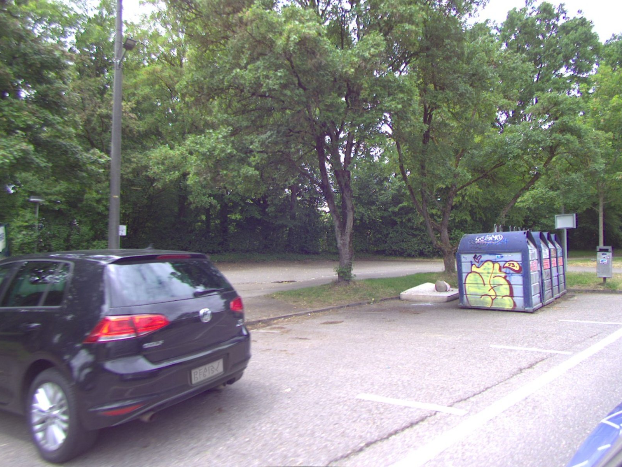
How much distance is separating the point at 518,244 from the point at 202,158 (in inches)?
283

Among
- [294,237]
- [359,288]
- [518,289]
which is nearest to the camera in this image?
[518,289]

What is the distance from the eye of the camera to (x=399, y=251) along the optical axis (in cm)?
2780

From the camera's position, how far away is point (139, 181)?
73.9 feet

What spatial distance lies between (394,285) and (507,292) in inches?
157

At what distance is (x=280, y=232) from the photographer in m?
26.6

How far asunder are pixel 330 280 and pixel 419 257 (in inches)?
541

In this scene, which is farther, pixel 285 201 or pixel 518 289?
pixel 285 201

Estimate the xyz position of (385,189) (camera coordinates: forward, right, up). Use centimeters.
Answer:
(2876, 552, 312)

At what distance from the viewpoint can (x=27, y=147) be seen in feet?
28.1

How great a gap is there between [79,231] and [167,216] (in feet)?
18.8

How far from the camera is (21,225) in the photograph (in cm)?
1798

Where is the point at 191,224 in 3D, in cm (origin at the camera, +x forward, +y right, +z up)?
(2643, -821, 58)

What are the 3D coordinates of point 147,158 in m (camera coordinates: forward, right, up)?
(20.19, -8.65, 3.80)

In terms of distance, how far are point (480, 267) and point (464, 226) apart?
715 inches

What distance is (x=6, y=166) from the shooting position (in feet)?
26.6

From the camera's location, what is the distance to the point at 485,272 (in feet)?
28.3

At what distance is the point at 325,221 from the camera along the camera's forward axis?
3146 centimetres

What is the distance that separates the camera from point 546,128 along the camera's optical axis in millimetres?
12965

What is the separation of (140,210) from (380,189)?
654 inches

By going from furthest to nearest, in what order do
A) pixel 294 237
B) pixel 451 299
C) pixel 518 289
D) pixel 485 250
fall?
pixel 294 237, pixel 451 299, pixel 518 289, pixel 485 250

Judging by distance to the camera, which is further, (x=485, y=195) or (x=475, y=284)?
(x=485, y=195)

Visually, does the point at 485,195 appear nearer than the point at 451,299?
No
